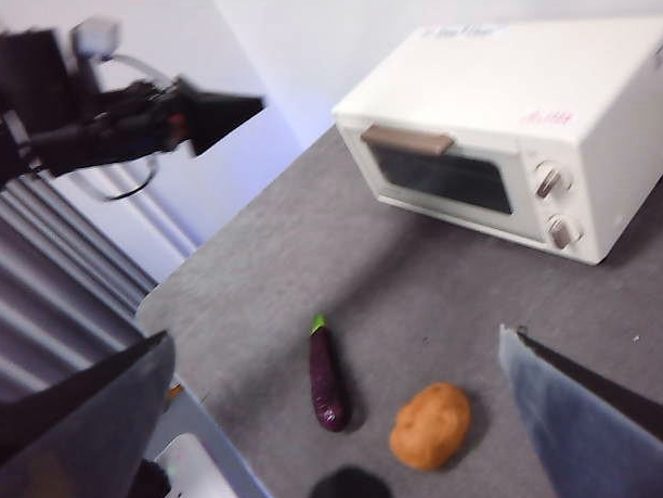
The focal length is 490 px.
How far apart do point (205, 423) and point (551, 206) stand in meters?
0.52

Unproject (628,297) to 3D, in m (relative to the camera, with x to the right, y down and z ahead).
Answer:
(0.321, 0.053, 0.521)

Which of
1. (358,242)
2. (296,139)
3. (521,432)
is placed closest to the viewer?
(521,432)

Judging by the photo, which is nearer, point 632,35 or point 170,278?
point 632,35

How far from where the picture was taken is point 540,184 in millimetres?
495

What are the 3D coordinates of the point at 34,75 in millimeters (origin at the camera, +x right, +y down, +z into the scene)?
(-245, -143, 409)

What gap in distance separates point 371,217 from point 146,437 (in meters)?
0.72

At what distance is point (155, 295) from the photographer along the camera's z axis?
0.94 m

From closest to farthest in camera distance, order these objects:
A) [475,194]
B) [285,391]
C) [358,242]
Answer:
1. [285,391]
2. [475,194]
3. [358,242]

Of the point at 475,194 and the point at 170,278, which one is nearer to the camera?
the point at 475,194

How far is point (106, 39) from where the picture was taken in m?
0.43

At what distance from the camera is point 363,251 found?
764 mm

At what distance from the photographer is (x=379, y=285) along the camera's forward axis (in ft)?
2.29

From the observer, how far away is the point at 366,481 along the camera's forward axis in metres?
0.51

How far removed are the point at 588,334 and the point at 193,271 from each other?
686mm

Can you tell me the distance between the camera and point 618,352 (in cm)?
48.8

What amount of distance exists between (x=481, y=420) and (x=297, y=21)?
40.96 inches

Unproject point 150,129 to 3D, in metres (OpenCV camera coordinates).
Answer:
(-0.167, -0.110, 0.456)

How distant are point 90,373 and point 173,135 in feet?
1.37

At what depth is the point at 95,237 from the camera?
4.889 feet

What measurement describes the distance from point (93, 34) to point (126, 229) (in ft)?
3.90

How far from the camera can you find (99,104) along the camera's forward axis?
44.6 centimetres
